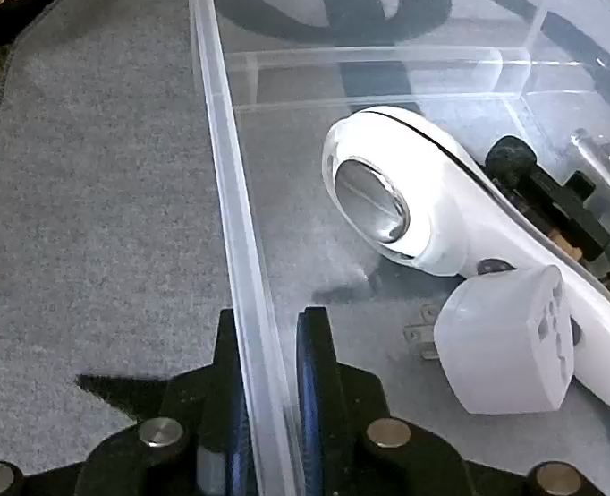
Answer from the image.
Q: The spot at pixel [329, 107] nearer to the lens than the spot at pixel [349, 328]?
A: nope
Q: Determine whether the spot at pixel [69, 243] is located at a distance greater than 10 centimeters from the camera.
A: yep
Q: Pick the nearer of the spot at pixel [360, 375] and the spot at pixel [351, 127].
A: The nearer one is the spot at pixel [360, 375].
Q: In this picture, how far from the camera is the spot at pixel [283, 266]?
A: 19.1 centimeters, roughly.
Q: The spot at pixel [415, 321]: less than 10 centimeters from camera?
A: nope
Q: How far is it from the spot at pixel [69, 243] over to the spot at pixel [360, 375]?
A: Roughly 13.0 centimeters.
